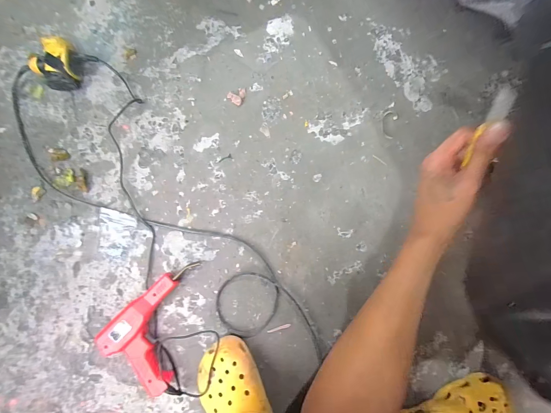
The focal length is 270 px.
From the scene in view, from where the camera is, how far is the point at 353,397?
0.263 meters

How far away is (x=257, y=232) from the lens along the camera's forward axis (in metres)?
0.540

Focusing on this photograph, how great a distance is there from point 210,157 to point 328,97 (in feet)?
0.891

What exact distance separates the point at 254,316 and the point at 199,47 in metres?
0.557

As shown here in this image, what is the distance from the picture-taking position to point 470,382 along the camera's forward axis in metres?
0.492

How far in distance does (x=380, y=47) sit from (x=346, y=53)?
0.072 m

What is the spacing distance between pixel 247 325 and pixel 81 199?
1.355 feet

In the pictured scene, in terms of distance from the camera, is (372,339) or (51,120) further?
(51,120)

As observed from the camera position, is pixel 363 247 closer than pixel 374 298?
No

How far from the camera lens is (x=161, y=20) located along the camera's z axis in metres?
0.573

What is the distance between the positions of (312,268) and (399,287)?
0.811 feet

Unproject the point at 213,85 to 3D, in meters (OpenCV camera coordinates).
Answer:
(-0.128, -0.249, 0.567)

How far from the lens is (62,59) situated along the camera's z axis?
518mm

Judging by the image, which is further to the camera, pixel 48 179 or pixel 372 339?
pixel 48 179

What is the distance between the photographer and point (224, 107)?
560 millimetres

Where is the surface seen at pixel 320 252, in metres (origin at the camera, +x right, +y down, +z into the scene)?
(0.089, 0.091, 0.539)

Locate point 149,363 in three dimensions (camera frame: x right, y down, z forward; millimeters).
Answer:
(-221, 277, 483)

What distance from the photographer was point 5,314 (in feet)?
1.731

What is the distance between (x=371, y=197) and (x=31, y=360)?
72.1cm

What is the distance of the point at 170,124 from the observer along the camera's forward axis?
1.822 ft

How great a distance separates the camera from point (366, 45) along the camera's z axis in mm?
568
